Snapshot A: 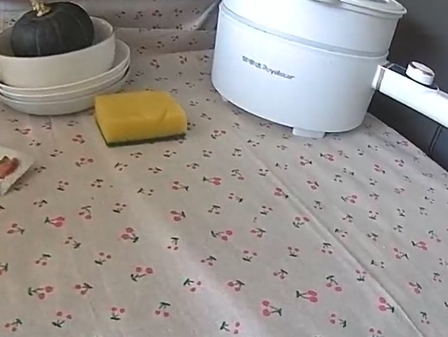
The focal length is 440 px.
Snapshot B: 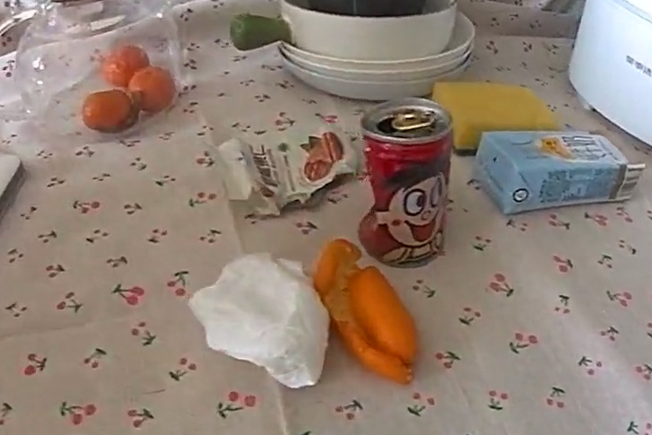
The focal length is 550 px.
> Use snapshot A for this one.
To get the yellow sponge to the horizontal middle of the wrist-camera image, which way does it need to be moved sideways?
Right.
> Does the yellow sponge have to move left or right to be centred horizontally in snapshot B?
Left.
